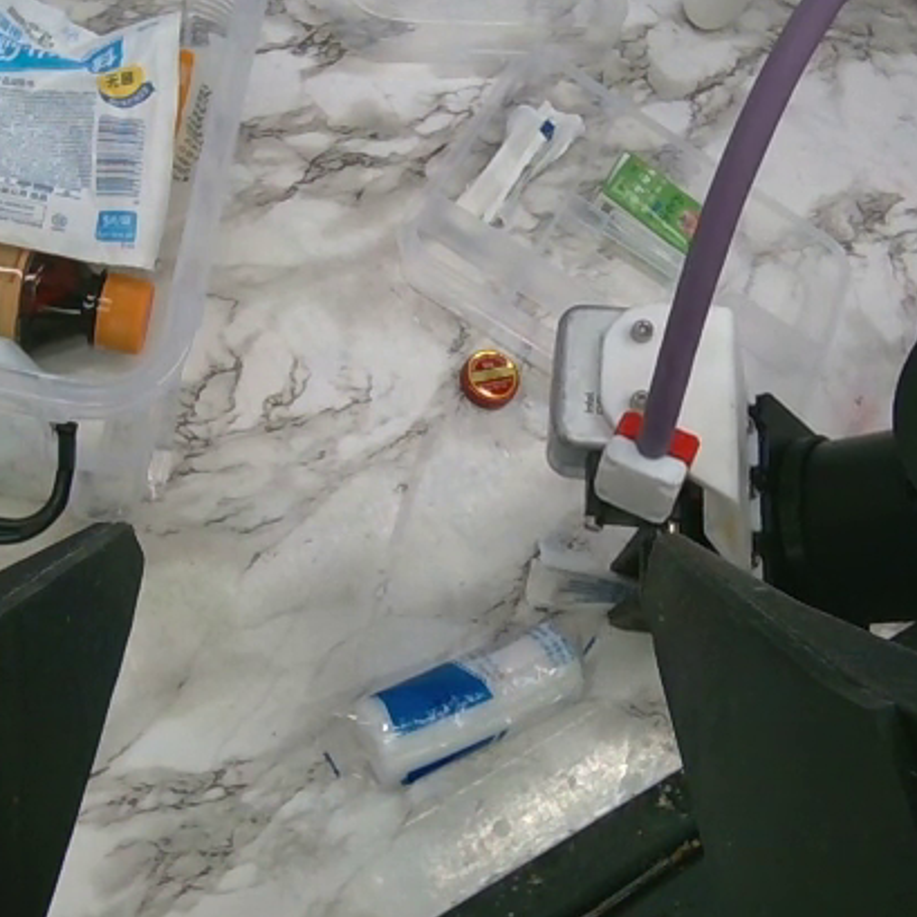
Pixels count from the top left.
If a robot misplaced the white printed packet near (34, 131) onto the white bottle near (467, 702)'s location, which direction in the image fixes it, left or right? left
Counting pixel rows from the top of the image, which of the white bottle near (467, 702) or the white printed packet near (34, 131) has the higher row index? the white bottle
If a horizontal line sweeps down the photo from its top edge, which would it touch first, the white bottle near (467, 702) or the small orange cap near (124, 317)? the small orange cap
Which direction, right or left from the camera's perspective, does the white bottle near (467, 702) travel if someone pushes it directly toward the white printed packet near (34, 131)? left
